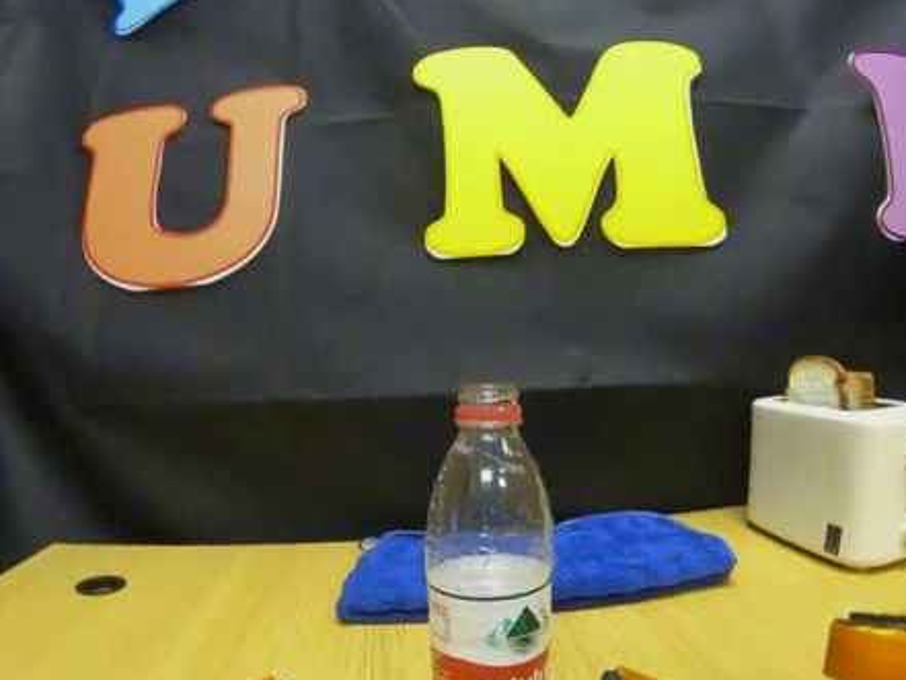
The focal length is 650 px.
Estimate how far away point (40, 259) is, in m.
0.658
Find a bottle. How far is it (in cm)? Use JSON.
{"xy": [492, 510], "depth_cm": 27.1}
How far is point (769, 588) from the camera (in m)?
0.489
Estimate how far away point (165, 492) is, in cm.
70.0
